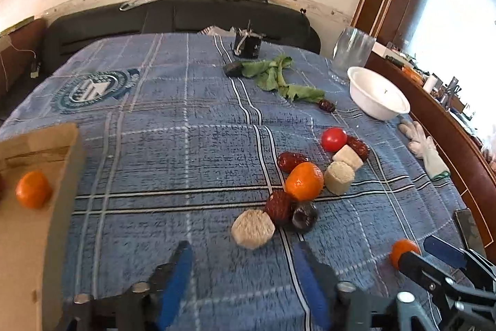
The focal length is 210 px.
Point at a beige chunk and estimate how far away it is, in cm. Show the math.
Location: (253, 228)
Opposite edges: (235, 240), (269, 217)
Size in the image = √((269 − 235)² + (240 − 217)²) = 41 px
Actual size ≈ 2.9 cm
Depth = focal length × actual size ÷ size in the image = 210 × 2.9 ÷ 41 = 14.9 cm
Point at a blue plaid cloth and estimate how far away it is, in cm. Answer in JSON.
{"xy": [184, 143], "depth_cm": 19.4}
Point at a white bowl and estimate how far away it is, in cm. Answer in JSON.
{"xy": [391, 100], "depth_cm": 35.0}
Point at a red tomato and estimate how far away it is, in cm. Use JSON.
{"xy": [333, 139], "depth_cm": 22.4}
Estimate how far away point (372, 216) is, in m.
0.191
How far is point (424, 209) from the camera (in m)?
0.210
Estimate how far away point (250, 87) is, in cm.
30.0
